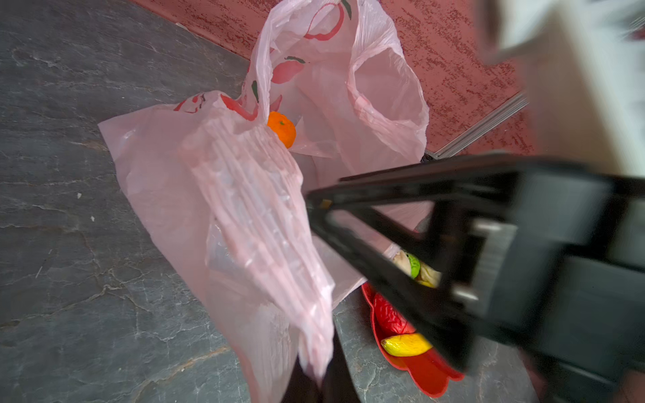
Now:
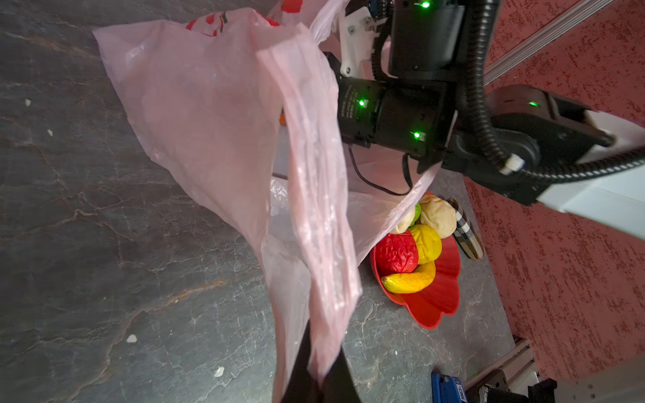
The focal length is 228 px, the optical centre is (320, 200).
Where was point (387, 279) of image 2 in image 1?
[387, 342]
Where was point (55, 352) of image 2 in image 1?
out of view
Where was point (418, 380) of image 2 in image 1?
out of view
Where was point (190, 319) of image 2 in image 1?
[194, 388]
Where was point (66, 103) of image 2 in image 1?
[107, 192]
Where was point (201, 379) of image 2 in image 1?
out of view
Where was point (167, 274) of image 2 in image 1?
[176, 343]
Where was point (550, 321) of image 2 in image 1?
hidden
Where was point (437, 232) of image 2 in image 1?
hidden
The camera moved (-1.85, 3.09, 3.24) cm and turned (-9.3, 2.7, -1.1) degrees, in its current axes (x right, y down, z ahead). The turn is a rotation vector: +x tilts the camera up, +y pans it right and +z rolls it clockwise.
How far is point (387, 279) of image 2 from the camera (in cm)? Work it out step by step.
In image 1: (387, 342)
Lens distortion: small, but non-square pixels can throw off triangulation
Depth ≈ 31.3 cm
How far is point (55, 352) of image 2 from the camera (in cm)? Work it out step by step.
In image 1: out of view, so can't triangulate
Depth ≈ 16.4 cm
